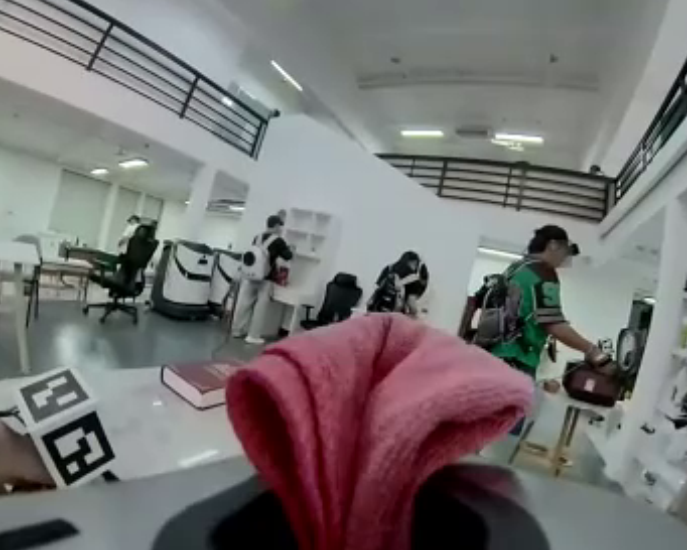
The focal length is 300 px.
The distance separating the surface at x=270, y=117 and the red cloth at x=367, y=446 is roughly 19.4 feet.
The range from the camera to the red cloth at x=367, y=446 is 0.2 feet.
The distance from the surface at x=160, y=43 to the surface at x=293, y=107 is 9.5 feet.
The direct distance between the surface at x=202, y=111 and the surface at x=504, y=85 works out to 16.9 feet.
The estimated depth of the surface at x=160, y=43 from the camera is 10.5 feet.
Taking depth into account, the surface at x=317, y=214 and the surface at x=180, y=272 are 6.5 feet apart.
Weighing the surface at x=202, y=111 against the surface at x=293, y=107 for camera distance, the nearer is the surface at x=202, y=111.
